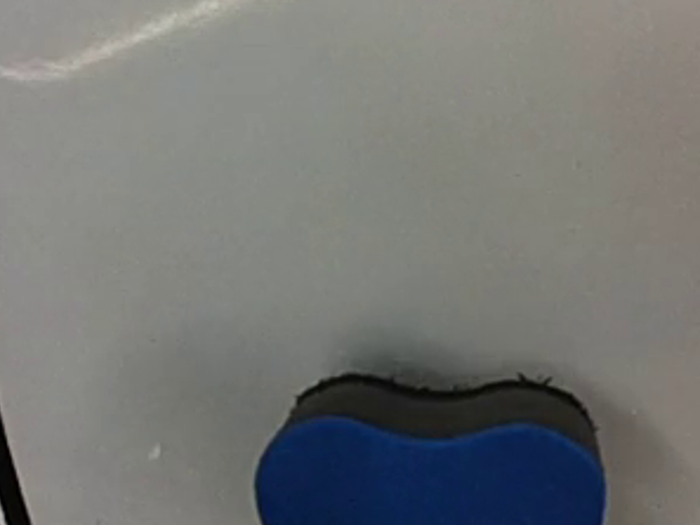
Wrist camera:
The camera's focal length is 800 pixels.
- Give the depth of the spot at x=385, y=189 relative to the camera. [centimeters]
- Roughly 9.5 cm.
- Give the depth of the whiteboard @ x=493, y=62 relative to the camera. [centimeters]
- Roughly 8.5 cm.
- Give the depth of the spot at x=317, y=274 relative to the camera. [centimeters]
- Roughly 10.3 cm.
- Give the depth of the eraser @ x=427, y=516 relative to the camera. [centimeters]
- Roughly 8.3 cm.
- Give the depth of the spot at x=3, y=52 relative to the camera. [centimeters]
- Roughly 9.5 cm.
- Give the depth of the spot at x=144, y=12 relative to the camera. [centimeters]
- Roughly 8.9 cm.
